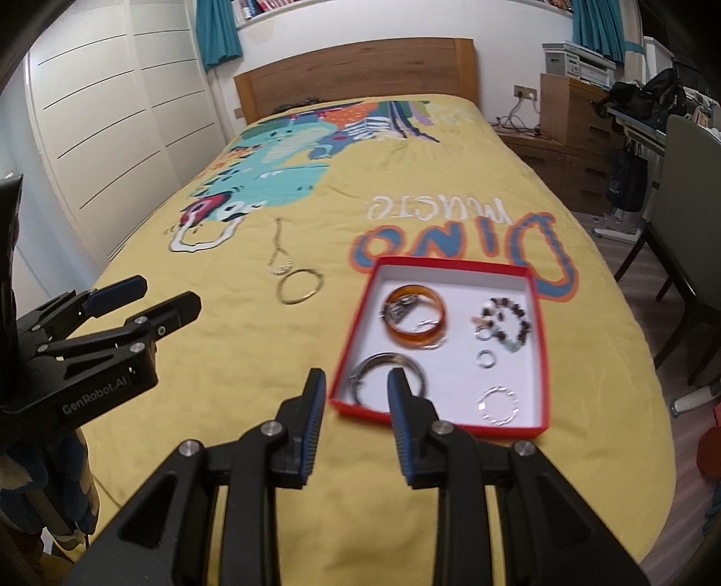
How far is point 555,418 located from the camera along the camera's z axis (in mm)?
204

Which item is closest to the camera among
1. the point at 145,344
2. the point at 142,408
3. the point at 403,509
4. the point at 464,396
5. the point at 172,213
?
the point at 145,344

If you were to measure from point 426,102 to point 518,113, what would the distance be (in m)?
0.754

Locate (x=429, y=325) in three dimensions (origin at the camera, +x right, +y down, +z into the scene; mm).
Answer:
(85, 26, 314)

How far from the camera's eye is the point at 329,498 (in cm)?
19.9

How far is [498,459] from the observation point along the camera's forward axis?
6.4cm

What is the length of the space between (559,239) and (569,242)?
0.074ft

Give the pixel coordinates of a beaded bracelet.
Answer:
(507, 322)

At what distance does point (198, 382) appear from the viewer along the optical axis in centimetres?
30.6

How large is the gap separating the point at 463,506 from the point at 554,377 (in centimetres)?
26.6

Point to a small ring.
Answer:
[486,359]

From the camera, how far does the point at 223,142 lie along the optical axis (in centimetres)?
169.8

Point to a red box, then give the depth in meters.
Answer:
(450, 265), 0.336 meters

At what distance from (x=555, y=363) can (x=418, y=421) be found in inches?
10.23

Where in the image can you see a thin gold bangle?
(300, 285)

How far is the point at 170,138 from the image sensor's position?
1179 millimetres

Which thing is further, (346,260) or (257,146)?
(257,146)

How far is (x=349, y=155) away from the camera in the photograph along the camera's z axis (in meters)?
0.779

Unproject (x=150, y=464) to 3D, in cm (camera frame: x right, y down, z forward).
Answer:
(-25.6, 20.1, 22.8)

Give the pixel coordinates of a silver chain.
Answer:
(279, 257)

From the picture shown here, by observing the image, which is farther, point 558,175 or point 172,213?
point 558,175

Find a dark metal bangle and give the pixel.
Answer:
(388,372)

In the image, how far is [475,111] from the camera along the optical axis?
104.7 cm
